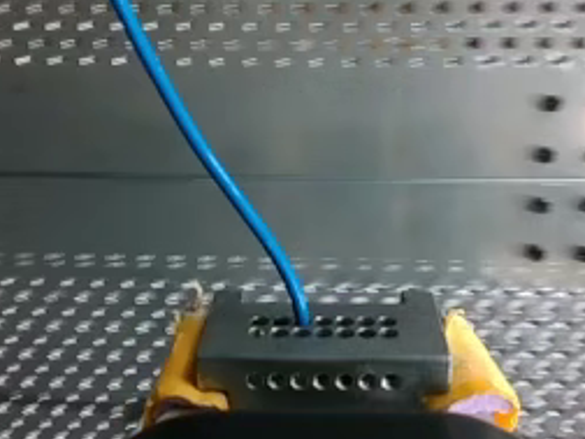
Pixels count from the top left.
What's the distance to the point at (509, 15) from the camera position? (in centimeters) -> about 40.6 cm
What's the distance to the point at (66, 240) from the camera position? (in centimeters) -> about 45.7 cm
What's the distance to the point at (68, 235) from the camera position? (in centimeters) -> about 45.7 cm
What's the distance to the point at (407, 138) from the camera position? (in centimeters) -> about 42.4 cm
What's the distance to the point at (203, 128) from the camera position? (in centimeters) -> about 43.5 cm
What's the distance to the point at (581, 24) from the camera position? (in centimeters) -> about 40.3 cm
